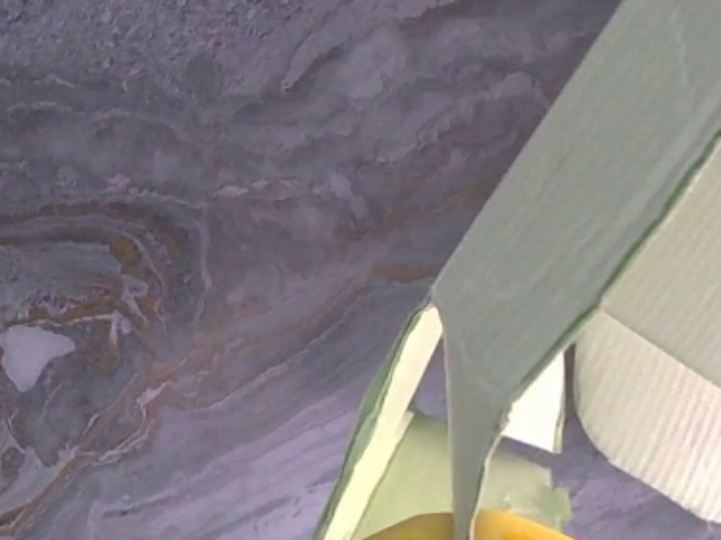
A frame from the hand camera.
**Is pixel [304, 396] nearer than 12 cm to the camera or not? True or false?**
False

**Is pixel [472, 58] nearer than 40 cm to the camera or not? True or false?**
True

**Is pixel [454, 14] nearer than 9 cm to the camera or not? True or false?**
False

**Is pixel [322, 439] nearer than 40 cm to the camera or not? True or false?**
True

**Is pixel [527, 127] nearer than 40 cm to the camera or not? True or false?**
True

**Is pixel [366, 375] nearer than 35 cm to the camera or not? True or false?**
True

